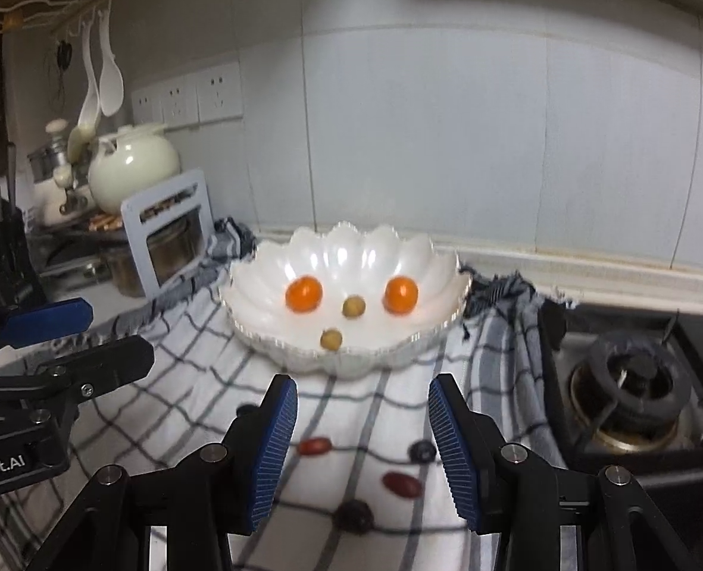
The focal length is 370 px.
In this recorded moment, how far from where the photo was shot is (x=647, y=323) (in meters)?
0.313

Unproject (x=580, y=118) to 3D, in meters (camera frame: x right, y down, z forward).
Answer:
(0.301, -0.221, 0.379)

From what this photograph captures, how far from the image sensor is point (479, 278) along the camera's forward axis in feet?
1.590

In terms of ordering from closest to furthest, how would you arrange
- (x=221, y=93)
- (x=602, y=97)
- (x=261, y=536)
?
(x=261, y=536) < (x=602, y=97) < (x=221, y=93)

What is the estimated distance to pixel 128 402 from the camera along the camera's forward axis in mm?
326

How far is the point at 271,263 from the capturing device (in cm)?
48.5

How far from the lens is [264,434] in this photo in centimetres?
8.3

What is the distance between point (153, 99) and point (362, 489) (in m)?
0.670

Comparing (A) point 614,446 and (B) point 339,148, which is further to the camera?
(B) point 339,148

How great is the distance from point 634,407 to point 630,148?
0.361m

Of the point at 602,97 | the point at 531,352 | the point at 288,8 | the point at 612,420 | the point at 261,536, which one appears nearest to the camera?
the point at 261,536

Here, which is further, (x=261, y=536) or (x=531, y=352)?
(x=531, y=352)

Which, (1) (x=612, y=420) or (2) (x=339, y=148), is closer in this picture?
(1) (x=612, y=420)

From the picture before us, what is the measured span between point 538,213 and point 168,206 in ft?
1.790

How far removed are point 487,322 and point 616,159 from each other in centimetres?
30.1

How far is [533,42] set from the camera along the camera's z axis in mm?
350

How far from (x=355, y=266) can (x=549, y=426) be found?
343 millimetres

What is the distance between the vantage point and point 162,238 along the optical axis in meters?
0.501

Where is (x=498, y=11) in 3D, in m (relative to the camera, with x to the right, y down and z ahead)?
(0.184, -0.350, 0.342)

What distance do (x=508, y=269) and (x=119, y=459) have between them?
1.767ft

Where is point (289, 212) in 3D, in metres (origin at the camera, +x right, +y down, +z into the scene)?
(-0.100, -0.118, 0.577)

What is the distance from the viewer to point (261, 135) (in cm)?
52.3

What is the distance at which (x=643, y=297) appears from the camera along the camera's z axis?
444 mm
